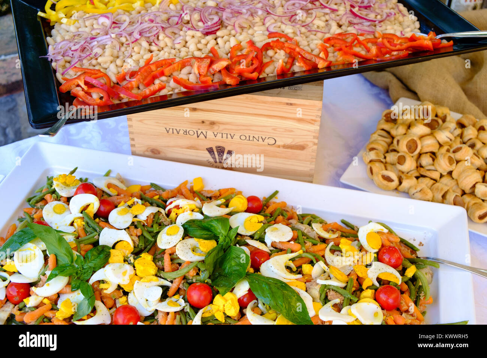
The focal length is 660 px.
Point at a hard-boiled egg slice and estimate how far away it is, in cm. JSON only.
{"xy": [280, 267], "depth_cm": 88.7}
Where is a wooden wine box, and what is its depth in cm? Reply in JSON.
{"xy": [238, 132], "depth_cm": 108.3}
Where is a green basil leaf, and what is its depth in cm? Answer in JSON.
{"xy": [279, 297], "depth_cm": 82.2}
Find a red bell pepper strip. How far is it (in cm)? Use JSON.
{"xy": [194, 85], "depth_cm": 95.3}
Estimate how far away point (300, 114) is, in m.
1.04
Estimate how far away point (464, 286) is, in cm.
89.5
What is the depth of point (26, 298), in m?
0.87
